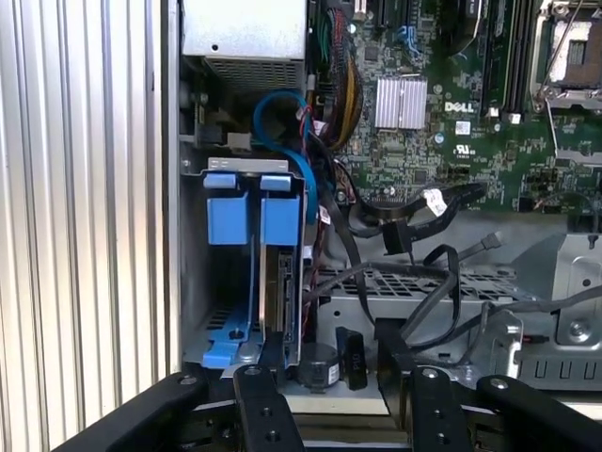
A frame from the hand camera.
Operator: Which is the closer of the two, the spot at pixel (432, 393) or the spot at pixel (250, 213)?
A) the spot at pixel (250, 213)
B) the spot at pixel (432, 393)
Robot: B)
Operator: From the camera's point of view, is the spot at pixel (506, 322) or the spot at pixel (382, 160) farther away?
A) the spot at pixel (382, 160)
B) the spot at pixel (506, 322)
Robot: A)
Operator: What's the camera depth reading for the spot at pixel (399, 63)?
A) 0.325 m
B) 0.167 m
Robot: A)
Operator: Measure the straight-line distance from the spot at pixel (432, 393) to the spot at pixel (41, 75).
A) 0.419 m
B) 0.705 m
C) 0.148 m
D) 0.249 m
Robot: A)
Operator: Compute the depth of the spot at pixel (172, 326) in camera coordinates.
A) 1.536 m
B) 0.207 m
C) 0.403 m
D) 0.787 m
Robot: B)
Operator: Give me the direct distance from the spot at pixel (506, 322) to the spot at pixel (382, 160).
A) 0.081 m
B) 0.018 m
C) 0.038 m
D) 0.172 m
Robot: D)
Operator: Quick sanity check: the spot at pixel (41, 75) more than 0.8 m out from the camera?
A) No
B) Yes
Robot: A)
